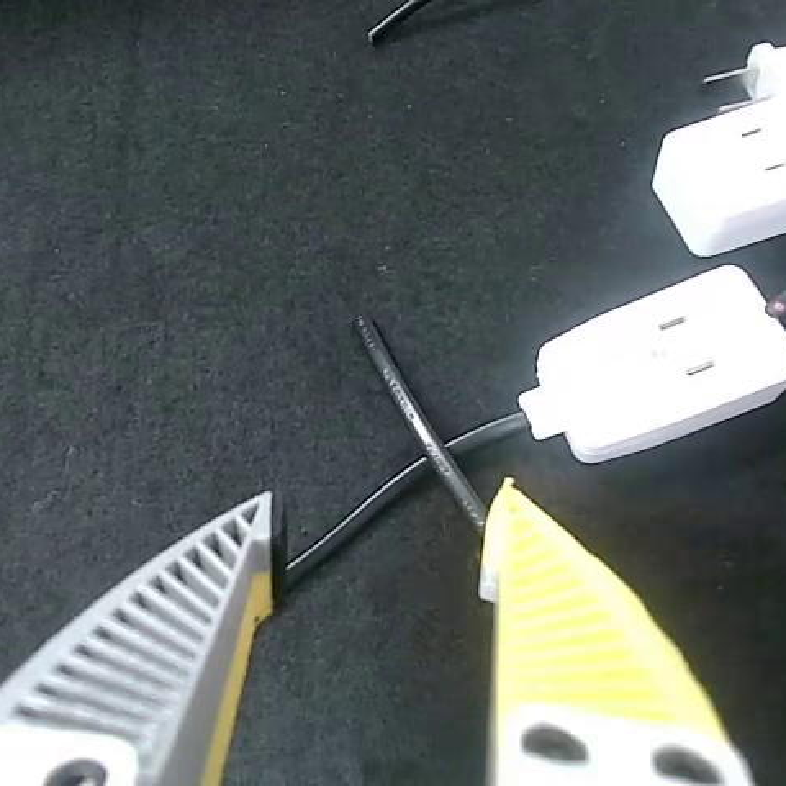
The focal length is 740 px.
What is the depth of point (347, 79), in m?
0.23
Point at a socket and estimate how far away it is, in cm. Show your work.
Position in the image: (670, 365)
Edge pixels: (528, 422), (778, 320)
Size in the image = √((778 − 528)² + (422 − 320)²) = 270 px
True size ≈ 5.7 cm
Depth = focal length × true size / size in the image = 740 × 5.7 / 270 = 15.6 cm
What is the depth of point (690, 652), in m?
0.16
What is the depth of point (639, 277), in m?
0.19
